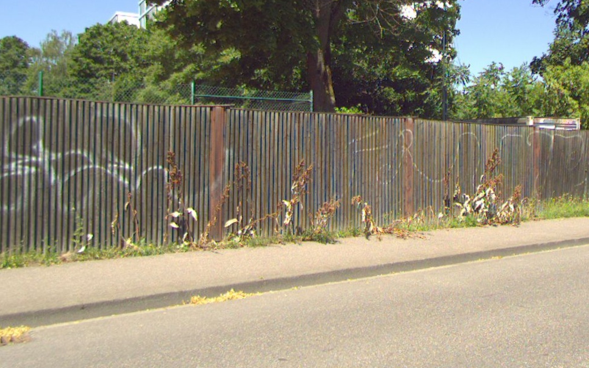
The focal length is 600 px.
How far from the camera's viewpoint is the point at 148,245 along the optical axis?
8529mm

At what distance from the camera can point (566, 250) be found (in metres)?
9.31

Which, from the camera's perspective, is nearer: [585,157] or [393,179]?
[393,179]

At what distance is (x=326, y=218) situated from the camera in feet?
34.9

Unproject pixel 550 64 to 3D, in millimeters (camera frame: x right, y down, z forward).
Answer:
(11255, -4990, 25337)

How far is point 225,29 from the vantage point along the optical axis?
16962 mm

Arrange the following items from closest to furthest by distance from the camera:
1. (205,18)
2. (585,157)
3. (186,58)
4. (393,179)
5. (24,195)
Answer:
(24,195)
(393,179)
(585,157)
(205,18)
(186,58)

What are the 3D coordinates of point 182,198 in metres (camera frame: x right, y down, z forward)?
(-1.67, 0.20, 9.22)

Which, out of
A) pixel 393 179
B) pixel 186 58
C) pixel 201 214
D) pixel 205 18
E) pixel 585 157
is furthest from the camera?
pixel 186 58

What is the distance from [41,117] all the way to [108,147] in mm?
932

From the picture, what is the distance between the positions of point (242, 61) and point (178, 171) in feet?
40.8

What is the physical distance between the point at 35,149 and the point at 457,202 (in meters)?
7.79

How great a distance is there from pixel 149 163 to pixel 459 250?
4711 millimetres

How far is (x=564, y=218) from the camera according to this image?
12562 mm

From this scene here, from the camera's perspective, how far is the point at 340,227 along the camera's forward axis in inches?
415

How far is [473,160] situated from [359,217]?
135 inches

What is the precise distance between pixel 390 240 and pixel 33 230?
510 cm

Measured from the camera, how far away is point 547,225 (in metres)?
11.4

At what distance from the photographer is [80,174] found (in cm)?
845

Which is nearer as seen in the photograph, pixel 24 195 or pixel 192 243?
pixel 24 195

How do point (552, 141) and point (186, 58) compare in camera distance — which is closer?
point (552, 141)

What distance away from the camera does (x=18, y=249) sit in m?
7.99

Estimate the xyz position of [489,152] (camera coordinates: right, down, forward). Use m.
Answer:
(4.04, -0.61, 12.15)
